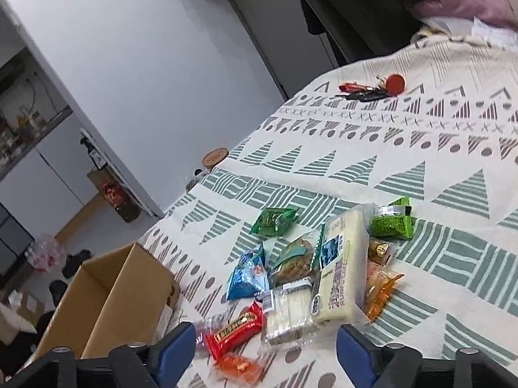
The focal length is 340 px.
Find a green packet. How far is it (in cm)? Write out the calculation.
Position in the image: (274, 222)
Edges: (254, 222), (293, 222)
Apparent size = 293 - 254 = 39 px
Physical size ≈ 5.1 cm
Distance = focal length * physical size / apparent size = 340 * 5.1 / 39 = 44.5 cm
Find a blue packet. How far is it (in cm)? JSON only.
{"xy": [249, 280], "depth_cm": 38.1}
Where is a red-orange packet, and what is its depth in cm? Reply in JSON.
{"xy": [221, 342], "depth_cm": 34.0}
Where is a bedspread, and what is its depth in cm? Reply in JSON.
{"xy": [504, 152], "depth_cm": 33.1}
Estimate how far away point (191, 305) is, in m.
0.45
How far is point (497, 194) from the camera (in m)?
0.30
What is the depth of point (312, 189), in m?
0.48
